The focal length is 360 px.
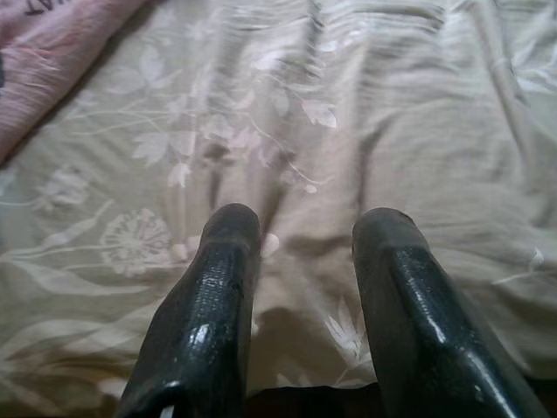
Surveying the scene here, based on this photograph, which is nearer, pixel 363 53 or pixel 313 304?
pixel 313 304

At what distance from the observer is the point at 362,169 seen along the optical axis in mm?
317

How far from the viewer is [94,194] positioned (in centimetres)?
30.7

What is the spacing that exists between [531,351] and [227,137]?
1.027 ft

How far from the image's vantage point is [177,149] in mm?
326

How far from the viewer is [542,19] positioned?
1.310 feet

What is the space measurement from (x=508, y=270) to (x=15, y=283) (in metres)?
0.395

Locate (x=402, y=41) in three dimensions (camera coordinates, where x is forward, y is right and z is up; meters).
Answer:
(0.386, 0.137, 0.185)

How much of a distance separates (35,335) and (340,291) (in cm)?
23.7

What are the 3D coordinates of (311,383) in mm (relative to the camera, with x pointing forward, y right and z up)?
(280, 26, -139)

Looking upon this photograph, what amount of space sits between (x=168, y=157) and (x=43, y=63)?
0.162 metres

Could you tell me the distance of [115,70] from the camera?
36.9 cm

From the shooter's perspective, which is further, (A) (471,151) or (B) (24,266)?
(A) (471,151)

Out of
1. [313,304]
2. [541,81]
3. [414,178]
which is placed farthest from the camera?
[541,81]

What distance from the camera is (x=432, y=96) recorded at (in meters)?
0.353

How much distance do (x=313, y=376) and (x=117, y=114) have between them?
298mm

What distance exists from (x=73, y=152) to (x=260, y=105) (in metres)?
0.180

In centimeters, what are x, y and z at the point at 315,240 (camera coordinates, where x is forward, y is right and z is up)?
(28.7, 2.9, -2.6)

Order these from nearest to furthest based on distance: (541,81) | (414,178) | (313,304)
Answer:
(313,304) → (414,178) → (541,81)

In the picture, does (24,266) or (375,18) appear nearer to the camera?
(24,266)

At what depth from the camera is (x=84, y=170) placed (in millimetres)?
318

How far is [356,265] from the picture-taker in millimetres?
96

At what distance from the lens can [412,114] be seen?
1.127ft
